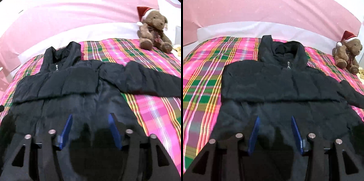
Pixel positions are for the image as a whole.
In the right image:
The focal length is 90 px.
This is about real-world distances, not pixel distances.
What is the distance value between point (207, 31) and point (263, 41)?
616 millimetres

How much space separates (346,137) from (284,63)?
365 mm

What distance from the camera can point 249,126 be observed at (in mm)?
90

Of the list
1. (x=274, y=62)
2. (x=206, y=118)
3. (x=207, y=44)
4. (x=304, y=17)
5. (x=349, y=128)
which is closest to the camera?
(x=206, y=118)

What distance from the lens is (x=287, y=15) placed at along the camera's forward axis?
0.57 metres

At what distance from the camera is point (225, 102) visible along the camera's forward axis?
200 mm

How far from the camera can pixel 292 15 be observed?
0.57 meters

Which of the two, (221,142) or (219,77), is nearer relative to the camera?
(221,142)

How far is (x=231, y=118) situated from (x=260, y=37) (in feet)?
2.39

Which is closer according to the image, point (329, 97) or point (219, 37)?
point (329, 97)

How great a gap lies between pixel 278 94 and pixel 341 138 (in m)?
0.22

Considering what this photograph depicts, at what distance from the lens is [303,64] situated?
40.0cm

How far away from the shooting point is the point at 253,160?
0.12m

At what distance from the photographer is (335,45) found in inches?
30.46

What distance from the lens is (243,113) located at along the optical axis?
0.626ft

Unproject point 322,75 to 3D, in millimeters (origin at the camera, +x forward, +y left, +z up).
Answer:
(393, -231, 70)

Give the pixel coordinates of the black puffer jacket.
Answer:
(276, 83)

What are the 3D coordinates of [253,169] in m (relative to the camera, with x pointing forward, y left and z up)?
(0.110, 0.033, -0.129)
